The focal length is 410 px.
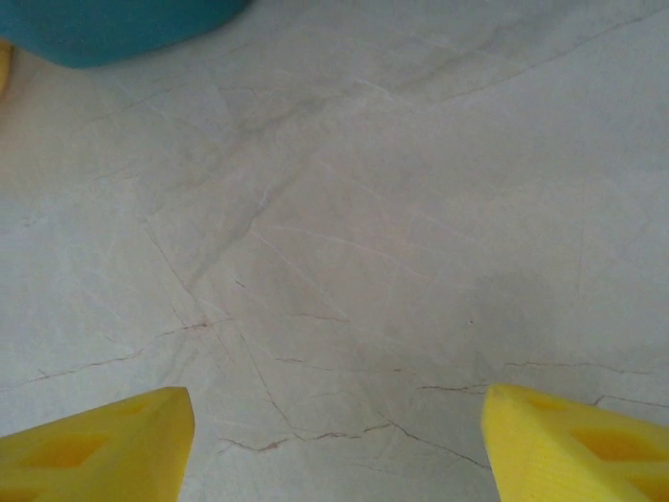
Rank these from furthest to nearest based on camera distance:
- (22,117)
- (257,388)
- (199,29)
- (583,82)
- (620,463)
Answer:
(22,117) > (199,29) > (257,388) > (583,82) > (620,463)

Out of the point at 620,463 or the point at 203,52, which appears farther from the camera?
the point at 203,52

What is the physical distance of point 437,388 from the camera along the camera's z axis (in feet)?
0.43

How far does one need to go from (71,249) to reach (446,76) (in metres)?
0.19

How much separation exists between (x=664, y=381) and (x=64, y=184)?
257 mm

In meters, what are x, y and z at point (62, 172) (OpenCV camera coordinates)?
(-0.139, -0.042, 0.211)

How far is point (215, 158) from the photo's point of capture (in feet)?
0.57

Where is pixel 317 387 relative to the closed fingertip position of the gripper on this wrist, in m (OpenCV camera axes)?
(-0.006, 0.013, 0.053)

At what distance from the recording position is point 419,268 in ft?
0.45

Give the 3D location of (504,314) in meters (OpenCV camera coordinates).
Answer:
(0.054, 0.019, 0.126)

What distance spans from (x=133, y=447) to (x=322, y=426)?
8.6cm

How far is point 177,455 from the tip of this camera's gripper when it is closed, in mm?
35

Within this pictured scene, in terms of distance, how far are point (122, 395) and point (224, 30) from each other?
167mm

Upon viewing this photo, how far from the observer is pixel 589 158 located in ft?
0.40

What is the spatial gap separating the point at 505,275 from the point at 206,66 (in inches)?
6.05

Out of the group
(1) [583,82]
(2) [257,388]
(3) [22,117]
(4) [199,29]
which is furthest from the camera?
(3) [22,117]

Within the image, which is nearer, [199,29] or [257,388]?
[257,388]

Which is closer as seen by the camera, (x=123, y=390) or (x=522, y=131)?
(x=522, y=131)

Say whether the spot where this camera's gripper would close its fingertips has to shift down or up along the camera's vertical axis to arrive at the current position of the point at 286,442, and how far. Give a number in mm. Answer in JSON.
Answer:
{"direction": "down", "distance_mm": 33}

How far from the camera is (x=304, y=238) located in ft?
0.51

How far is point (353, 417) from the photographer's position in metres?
0.14

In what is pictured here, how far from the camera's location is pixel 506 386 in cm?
8.6

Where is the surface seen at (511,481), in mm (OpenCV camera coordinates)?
(36, 45, 80)

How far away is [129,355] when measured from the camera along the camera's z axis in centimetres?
18.0

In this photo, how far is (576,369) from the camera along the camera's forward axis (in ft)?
0.39

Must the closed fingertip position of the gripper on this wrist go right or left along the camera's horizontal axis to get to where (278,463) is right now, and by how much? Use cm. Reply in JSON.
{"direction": "left", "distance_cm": 2.0}
